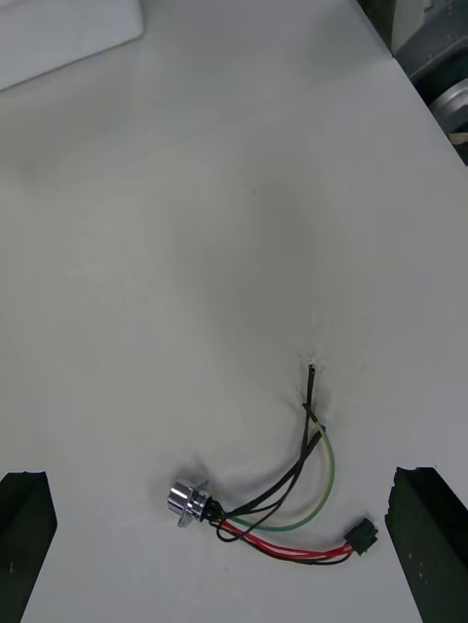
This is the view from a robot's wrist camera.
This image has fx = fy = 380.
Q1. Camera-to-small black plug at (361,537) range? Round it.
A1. About 0.31 meters

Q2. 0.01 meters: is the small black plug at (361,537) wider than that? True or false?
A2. True

